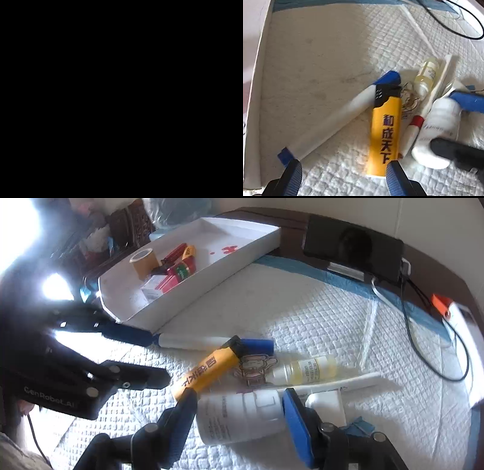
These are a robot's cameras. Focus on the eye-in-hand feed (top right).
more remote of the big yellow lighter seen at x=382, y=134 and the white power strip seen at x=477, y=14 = white power strip
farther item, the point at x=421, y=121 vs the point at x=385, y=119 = point at x=421, y=121
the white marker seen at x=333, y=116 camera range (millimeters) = 157
